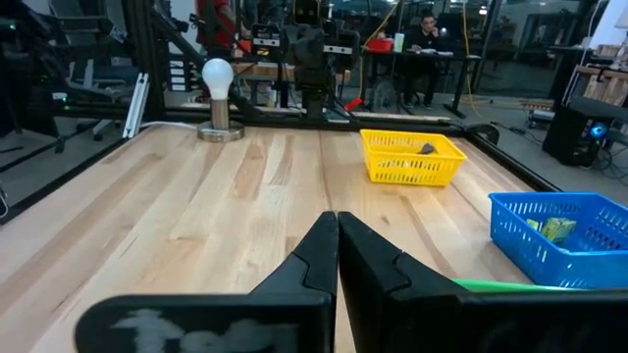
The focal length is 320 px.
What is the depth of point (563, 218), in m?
0.395
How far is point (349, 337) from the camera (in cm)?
25.6
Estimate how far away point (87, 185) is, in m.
0.445
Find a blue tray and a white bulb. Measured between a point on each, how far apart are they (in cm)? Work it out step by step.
Blue tray: pixel (585, 264), depth ≈ 29.0 cm
White bulb: pixel (217, 69), depth ≈ 60.5 cm
Difference across the image ≈ 51.4 cm
Depth difference = 60.5 - 29.0 = 31.5 cm
Total distance = √(difference across the image² + depth difference²) = √(51.4² + 31.5²) = 60.3 cm
